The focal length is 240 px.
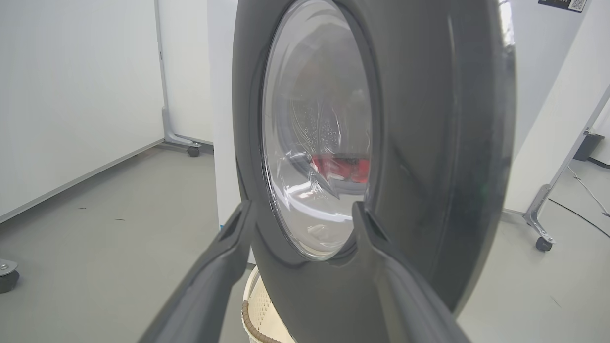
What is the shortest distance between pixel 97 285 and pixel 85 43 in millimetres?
747

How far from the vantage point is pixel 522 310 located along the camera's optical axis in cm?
60.4

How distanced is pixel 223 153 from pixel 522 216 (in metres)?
1.206

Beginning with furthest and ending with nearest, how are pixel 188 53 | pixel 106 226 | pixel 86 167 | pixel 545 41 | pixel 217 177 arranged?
pixel 188 53
pixel 86 167
pixel 106 226
pixel 217 177
pixel 545 41

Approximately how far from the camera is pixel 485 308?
601 millimetres

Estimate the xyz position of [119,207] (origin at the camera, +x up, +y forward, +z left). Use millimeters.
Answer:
(-120, 794, 617)

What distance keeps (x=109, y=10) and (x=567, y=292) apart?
5.680 ft

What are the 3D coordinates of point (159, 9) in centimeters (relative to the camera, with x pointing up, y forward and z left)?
(65.7, 98.3, 58.6)

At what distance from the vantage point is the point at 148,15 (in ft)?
3.116

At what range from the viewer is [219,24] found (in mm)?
411

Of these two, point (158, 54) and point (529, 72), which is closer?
point (529, 72)

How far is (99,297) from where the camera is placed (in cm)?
50.9

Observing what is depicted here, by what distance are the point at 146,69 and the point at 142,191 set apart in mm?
520

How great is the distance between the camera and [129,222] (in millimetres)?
735

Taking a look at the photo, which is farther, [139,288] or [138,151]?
[138,151]

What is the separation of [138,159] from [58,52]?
50.1 cm

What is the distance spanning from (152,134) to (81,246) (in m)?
0.645

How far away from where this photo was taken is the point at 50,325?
434mm

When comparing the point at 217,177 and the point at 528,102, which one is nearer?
the point at 528,102

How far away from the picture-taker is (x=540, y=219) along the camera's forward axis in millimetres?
1051

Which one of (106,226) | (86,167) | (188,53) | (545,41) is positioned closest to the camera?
(545,41)

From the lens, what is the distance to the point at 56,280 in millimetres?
520

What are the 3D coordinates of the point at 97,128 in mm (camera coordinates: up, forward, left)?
(157, 874, 757)
